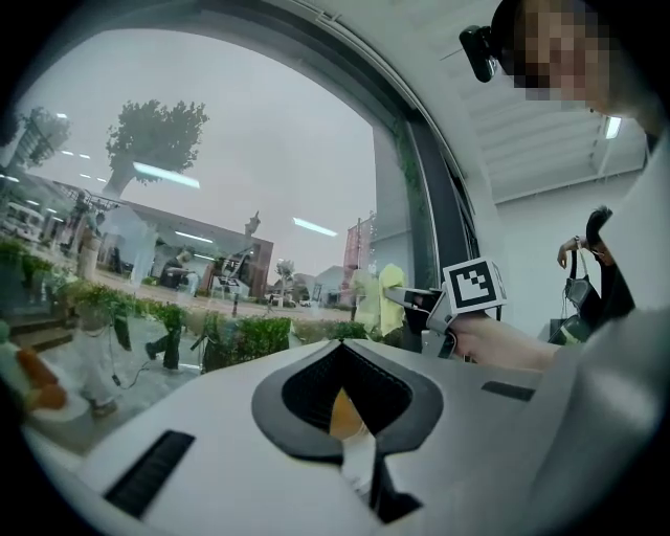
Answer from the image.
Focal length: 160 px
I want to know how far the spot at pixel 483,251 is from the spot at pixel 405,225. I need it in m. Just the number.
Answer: 1.035
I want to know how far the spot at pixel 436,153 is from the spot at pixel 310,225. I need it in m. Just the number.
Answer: 0.829
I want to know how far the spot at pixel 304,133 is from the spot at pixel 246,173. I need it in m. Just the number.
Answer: 0.307
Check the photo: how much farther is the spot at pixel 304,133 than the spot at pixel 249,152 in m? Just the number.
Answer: 0.119
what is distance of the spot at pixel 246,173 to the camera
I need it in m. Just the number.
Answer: 0.376
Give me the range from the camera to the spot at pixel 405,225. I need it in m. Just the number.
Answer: 0.747
